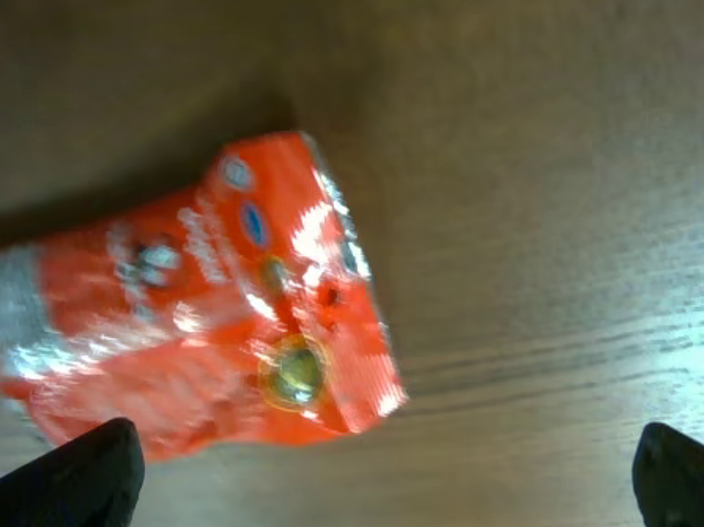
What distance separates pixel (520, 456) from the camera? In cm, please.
20.7 centimeters.
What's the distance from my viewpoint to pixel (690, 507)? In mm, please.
75 millimeters.
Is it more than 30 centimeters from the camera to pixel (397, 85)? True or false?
False.
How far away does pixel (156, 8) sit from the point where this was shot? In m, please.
0.168 meters.
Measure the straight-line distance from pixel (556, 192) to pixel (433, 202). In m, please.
0.041 meters.
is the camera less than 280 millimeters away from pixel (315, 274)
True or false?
True.
